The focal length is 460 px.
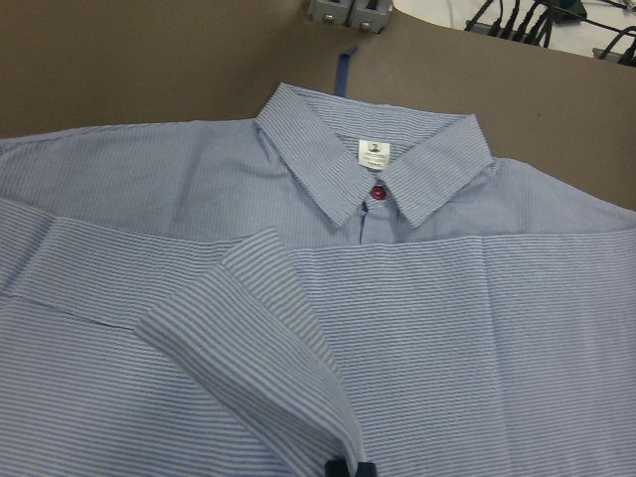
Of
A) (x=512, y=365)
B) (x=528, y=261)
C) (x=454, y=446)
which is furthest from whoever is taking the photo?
(x=528, y=261)

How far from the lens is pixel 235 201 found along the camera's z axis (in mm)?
336

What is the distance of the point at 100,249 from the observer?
1.008ft

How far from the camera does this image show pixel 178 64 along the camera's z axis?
0.36m

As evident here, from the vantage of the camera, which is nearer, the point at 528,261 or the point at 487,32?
the point at 528,261

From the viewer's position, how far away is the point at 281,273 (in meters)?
0.20

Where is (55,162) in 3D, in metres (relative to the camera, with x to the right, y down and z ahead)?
(-0.182, -0.055, 0.320)

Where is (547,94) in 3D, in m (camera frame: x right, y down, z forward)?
(0.211, -0.135, 0.426)

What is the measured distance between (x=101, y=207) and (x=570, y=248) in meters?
0.36

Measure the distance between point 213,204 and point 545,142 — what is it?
0.957ft

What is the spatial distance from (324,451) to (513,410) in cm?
21.0

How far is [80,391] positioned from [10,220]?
122 mm

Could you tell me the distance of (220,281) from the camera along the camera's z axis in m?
0.19

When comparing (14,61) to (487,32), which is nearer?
(14,61)

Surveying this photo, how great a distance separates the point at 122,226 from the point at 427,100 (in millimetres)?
266

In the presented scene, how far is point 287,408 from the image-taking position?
6.43 inches

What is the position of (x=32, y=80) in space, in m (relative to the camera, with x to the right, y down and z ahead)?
(-0.210, -0.118, 0.337)

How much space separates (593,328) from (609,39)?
46.6 centimetres

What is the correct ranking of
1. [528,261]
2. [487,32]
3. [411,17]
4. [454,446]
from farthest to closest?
[487,32] → [411,17] → [528,261] → [454,446]

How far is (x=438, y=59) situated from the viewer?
1.362 feet

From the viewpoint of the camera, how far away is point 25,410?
0.878 feet

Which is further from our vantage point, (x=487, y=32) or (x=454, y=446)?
(x=487, y=32)

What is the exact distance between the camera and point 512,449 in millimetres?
311
